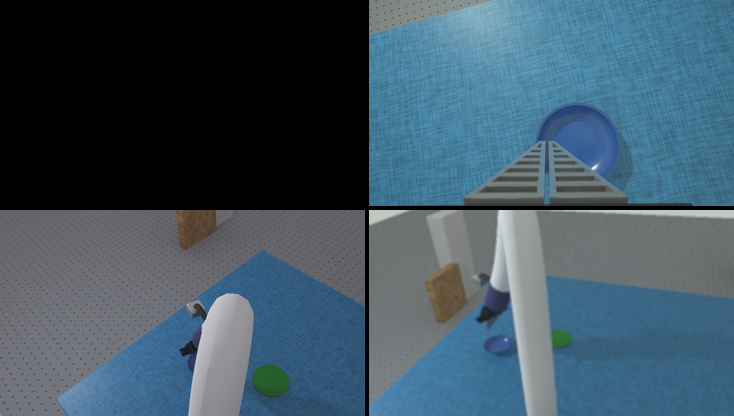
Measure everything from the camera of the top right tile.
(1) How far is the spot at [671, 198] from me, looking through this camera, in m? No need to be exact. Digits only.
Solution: 0.21
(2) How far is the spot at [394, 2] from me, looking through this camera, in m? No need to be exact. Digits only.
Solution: 1.24
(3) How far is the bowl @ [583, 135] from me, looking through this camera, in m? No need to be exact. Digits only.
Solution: 0.23
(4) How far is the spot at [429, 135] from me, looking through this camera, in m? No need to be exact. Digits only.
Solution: 0.25
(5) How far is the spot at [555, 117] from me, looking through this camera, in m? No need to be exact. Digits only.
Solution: 0.22
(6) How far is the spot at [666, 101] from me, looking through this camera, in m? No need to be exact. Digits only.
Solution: 0.22
